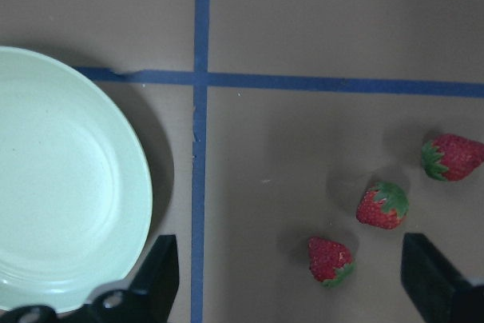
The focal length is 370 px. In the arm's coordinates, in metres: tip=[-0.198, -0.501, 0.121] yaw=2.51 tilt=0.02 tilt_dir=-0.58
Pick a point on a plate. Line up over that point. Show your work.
Plate: at (77, 194)
Going straight down, the gripper lands at: (284, 172)
Error right in the image ≈ -0.153 m
Error up in the image ≈ -0.014 m
Image right, in the arm's axes = (cos(yaw), sin(yaw)) = (cos(2.51), sin(2.51)) = (-0.807, 0.590)
Image up, in the arm's axes = (-sin(yaw), cos(yaw)) = (-0.590, -0.807)
Move = error right × image right + error up × image up = -0.153 × (-0.807, 0.590) + (-0.014) × (-0.590, -0.807) = (0.132, -0.079) m
Goal = tip + move = (-0.198, -0.501) + (0.132, -0.079) = (-0.066, -0.580) m
Distance to move = √(0.132² + (-0.079)²) = 0.154 m
Lined up before moving (within 0.02 m)? 0.154 ≥ 0.02, so no
